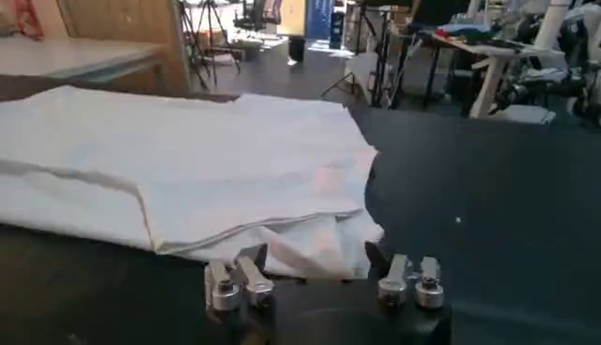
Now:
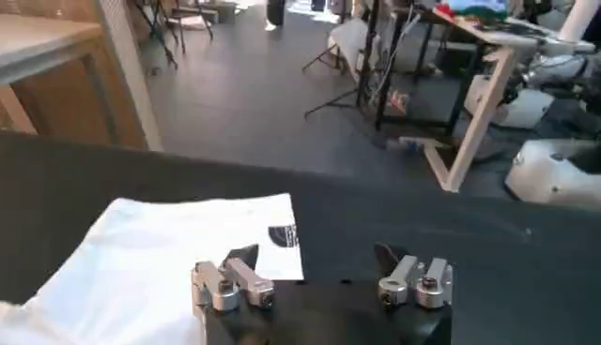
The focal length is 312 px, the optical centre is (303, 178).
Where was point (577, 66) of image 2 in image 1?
[562, 75]
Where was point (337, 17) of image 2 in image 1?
[352, 53]
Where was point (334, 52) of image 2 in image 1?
[350, 80]
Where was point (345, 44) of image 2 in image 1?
[359, 72]
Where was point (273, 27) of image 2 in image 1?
[295, 62]
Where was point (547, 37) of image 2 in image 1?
[524, 49]
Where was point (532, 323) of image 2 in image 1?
[445, 148]
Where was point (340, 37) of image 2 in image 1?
[354, 66]
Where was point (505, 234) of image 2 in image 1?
[443, 125]
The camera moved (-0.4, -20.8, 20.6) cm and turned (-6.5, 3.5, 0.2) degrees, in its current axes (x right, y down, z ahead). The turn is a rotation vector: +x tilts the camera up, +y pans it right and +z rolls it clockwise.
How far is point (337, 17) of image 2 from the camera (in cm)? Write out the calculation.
Match in image 1: (352, 53)
Lens distortion: small
Without the rotation = (352, 53) rotated by (6.5, -3.5, -0.2) degrees = (334, 11)
Shift in y = 11 - 17 = -6 px, too small to triangulate
Depth ~ 575.0 cm
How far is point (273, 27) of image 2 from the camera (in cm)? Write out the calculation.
Match in image 1: (295, 62)
Lens distortion: small
Without the rotation = (295, 62) rotated by (6.5, -3.5, -0.2) degrees = (274, 19)
Shift in y = 19 - 27 = -8 px, too small to triangulate
Depth ~ 473.5 cm
